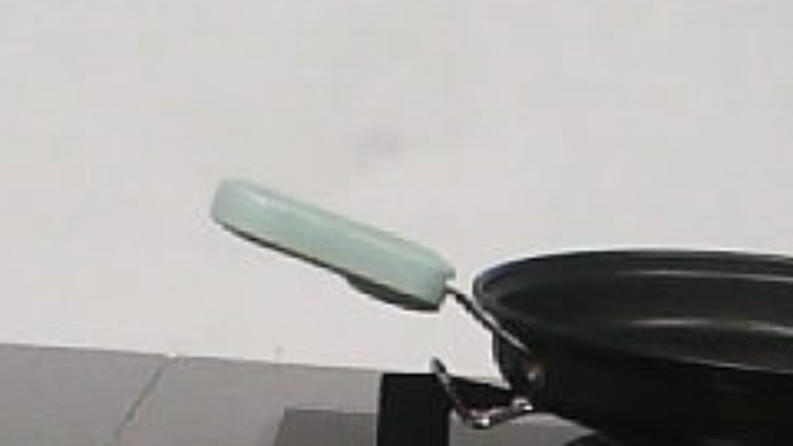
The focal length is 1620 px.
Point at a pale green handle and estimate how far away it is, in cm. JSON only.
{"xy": [391, 269], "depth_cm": 41.6}
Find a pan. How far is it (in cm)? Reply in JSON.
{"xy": [745, 318], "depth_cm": 52.3}
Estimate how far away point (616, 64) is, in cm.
70.2
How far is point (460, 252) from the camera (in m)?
0.728
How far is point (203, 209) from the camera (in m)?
0.721
